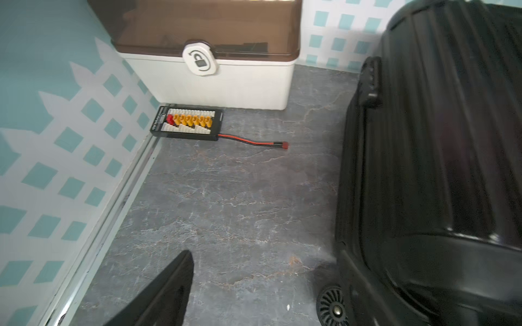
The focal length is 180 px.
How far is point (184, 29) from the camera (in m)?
0.275
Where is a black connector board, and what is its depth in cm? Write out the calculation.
Pixel: (193, 122)
Edge pixels: (154, 120), (221, 124)
Apparent size = √((221 − 154)² + (124 − 120)²) = 67 px
Actual size ≈ 14.5 cm
Depth = focal length × actual size / apparent size = 180 × 14.5 / 67 = 39.0 cm
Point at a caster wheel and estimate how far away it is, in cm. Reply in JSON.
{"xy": [332, 315], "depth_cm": 23.2}
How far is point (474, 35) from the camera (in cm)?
17.0
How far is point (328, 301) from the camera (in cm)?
23.8
